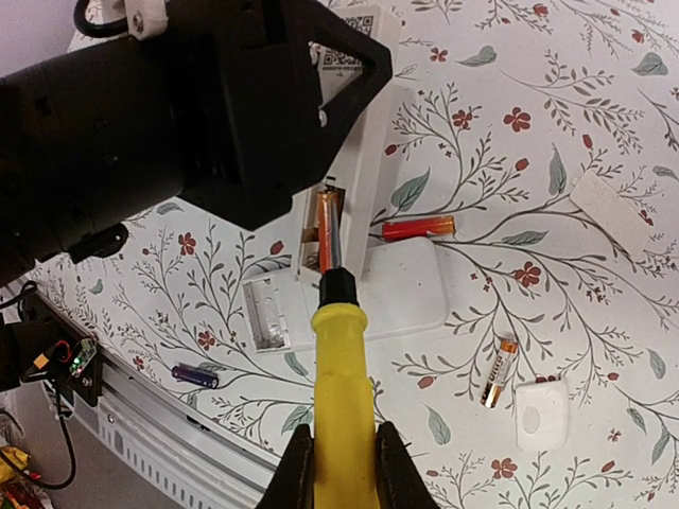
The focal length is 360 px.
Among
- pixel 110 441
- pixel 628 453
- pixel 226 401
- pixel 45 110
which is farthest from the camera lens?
pixel 110 441

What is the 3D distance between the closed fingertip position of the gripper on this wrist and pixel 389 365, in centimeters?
13.3

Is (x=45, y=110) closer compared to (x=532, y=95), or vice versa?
(x=45, y=110)

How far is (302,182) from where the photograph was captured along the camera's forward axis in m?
0.103

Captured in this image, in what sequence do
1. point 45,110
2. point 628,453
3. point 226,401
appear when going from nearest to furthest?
point 45,110 → point 628,453 → point 226,401

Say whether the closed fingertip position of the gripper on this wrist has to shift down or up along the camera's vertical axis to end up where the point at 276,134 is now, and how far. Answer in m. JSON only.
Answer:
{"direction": "up", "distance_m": 0.081}

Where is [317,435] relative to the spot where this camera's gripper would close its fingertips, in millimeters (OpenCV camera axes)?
(-7, -6, -9)

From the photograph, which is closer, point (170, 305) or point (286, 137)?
point (286, 137)

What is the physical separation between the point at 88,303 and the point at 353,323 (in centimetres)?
33.8

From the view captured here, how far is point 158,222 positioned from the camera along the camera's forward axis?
28.0 cm

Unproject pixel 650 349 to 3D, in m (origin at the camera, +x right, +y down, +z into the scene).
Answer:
(0.200, 0.062, 0.169)

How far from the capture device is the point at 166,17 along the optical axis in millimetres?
73

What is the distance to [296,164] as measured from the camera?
0.096 meters

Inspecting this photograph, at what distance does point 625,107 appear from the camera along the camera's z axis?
17.4cm

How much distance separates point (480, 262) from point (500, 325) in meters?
0.040

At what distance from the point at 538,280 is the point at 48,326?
47.0 centimetres

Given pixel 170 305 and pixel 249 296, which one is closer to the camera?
pixel 249 296

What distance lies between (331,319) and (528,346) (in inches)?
5.83

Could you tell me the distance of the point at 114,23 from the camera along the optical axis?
3.19 inches

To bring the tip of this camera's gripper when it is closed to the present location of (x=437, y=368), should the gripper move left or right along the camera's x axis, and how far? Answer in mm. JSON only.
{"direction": "right", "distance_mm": 58}

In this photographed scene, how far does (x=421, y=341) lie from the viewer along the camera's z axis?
21.6 centimetres

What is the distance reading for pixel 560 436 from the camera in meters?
0.183

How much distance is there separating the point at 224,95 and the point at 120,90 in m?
0.030

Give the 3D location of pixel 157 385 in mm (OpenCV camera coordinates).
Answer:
(-165, 119, 282)

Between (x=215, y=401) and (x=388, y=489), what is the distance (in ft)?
0.791

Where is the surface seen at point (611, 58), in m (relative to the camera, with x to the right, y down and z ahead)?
(0.184, -0.132, 0.174)

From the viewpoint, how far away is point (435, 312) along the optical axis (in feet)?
0.645
